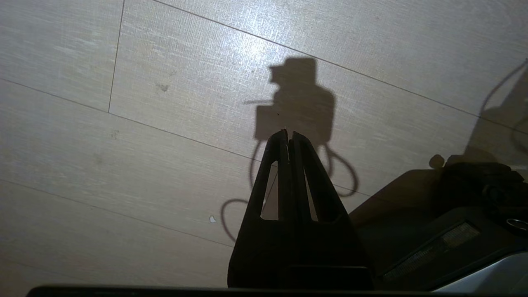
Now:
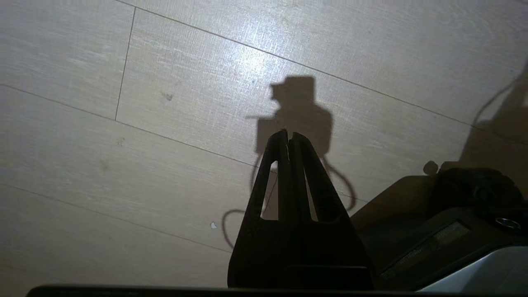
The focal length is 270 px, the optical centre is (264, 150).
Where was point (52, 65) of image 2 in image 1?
[39, 54]
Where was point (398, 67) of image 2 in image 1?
[406, 56]
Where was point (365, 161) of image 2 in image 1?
[369, 154]
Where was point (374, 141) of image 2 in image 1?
[378, 133]
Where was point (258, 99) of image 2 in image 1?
[258, 89]
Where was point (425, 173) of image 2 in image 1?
[430, 167]
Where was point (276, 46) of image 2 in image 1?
[277, 33]
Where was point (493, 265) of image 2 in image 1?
[505, 270]
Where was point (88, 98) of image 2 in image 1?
[79, 89]
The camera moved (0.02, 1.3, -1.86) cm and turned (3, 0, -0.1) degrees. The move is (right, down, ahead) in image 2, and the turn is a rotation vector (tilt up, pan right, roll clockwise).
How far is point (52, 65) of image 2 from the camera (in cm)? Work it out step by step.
Same point in image 1: (39, 54)
Lens distortion: small
With the camera's turn undone = (39, 54) rotated by (-3, 0, 0.1) degrees = (43, 69)
Parallax in x = 43 - 52 = -9 px, too small to triangulate
Depth ≈ 46.5 cm
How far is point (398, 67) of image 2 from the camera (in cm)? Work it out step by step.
Same point in image 1: (406, 56)
Lens distortion: small
With the camera's turn undone = (406, 56) rotated by (-3, 0, 0.1) degrees = (404, 72)
Parallax in x = 404 - 398 = 6 px, too small to triangulate
Depth ≈ 45.1 cm
